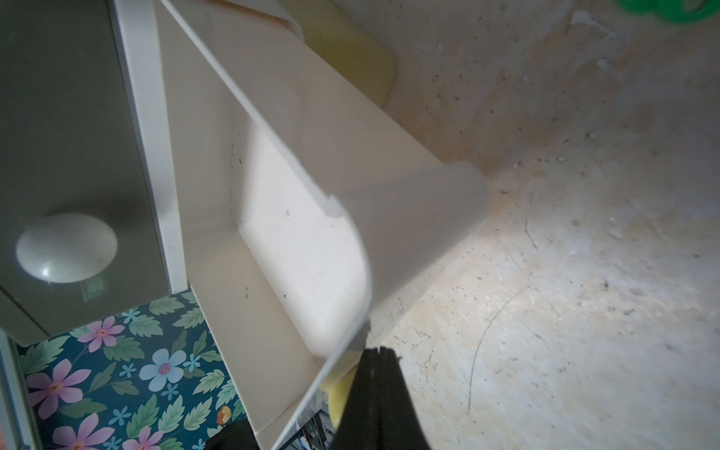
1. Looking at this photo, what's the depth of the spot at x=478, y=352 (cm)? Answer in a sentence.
The range from the camera to the spot at x=478, y=352 is 18.4 cm.
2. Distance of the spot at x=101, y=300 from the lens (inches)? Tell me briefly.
The spot at x=101, y=300 is at a depth of 6.2 in.
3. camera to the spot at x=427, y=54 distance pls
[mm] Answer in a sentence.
Along the camera's viewing axis, the spot at x=427, y=54 is 164 mm out.
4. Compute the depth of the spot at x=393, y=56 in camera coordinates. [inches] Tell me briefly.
The spot at x=393, y=56 is at a depth of 7.1 in.
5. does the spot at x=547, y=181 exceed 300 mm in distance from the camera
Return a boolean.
False
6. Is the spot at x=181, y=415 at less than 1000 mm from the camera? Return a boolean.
True
